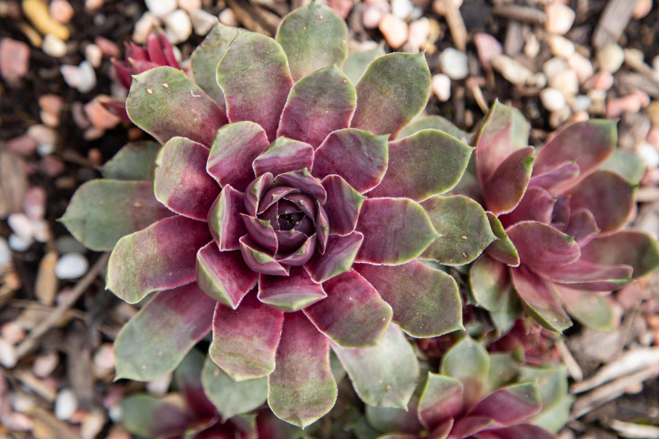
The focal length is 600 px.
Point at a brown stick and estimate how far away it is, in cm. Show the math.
Pixel: (62, 307)
Endpoints: (17, 356), (109, 252)
Apparent size = sqrt((109 - 17)^2 + (356 - 252)^2) = 139 px
True size: about 4.1 cm
Depth = focal length * true size / apparent size = 600 * 4.1 / 139 = 17.7 cm
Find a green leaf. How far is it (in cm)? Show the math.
Pixel: (111, 211)
Endpoints: (62, 222), (157, 201)
Apparent size = sqrt((157 - 62)^2 + (222 - 201)^2) = 97 px
True size: about 2.3 cm
Depth = focal length * true size / apparent size = 600 * 2.3 / 97 = 14.2 cm
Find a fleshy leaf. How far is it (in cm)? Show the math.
Pixel: (301, 373)
Endpoints: (300, 311), (301, 427)
Apparent size = sqrt((301 - 300)^2 + (427 - 311)^2) = 116 px
True size: about 2.5 cm
Depth = focal length * true size / apparent size = 600 * 2.5 / 116 = 12.9 cm
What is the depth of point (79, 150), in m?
0.181
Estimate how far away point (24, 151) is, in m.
0.179
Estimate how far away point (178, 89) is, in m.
0.129
